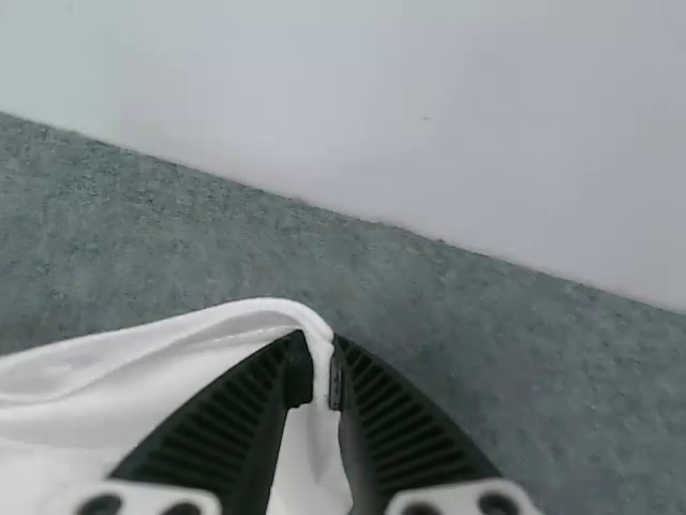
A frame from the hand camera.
Between point (119,56) and point (505,45), the one lying at greater depth is point (119,56).
The direct distance between point (505,45) and point (60,186) works out to 36 centimeters.
Relative to the camera, point (513,98) sits at a depth of 34 centimeters.
